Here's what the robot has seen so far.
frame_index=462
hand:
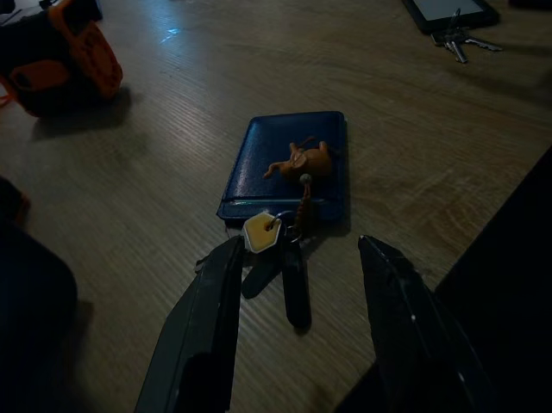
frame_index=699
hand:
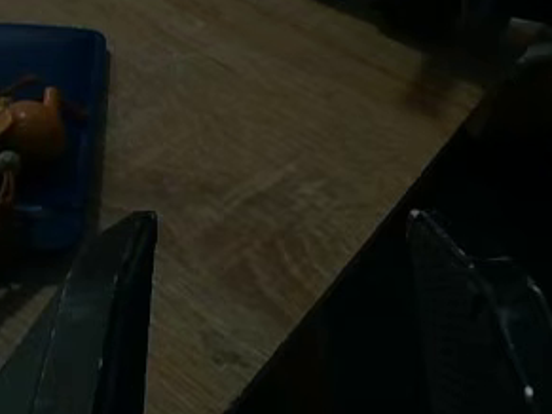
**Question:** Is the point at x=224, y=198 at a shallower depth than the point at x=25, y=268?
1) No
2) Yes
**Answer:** 1)

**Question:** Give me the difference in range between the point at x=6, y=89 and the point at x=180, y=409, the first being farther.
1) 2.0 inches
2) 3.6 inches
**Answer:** 1)

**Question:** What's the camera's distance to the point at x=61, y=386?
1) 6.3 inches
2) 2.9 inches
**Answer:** 2)

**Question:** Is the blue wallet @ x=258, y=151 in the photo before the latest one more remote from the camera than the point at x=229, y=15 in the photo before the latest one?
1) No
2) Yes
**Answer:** 1)

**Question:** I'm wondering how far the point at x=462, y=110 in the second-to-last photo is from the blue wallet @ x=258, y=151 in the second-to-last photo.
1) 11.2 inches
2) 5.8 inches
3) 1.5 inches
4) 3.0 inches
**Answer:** 2)

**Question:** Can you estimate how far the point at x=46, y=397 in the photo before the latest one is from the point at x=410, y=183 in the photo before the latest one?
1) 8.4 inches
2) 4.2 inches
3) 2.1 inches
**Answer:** 1)

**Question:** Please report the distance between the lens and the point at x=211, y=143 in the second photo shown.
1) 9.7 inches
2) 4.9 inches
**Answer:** 1)

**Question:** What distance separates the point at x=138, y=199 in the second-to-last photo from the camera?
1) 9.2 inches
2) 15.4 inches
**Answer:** 1)

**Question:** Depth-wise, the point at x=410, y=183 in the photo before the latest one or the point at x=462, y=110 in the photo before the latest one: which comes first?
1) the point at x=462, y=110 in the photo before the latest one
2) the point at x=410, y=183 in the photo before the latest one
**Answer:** 2)

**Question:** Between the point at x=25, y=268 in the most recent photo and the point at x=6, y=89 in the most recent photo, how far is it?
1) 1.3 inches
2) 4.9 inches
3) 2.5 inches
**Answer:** 3)

